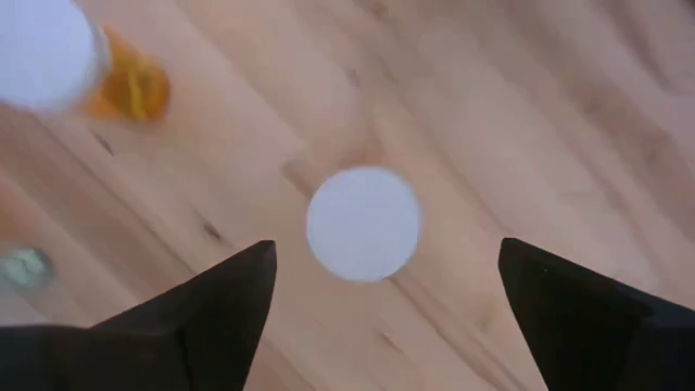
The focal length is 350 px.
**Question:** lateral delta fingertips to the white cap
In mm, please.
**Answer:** 5mm to the left

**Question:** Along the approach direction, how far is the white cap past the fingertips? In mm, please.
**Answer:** Around 30mm

